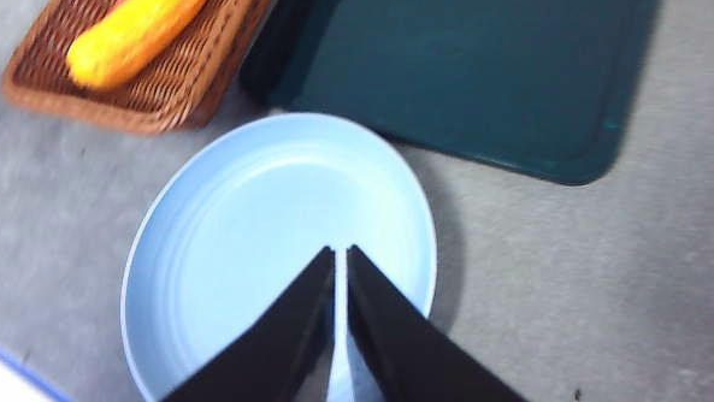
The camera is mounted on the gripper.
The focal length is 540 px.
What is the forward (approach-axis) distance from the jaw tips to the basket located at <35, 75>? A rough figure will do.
32 centimetres.
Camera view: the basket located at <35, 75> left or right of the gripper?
Left.
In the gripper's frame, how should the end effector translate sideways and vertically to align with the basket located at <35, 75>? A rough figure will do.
Left: 24 centimetres; down: 4 centimetres.
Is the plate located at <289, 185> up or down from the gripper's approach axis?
Down.
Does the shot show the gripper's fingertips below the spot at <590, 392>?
No.
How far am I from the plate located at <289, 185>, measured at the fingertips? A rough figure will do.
24 centimetres.
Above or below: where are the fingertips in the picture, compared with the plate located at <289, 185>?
Below.
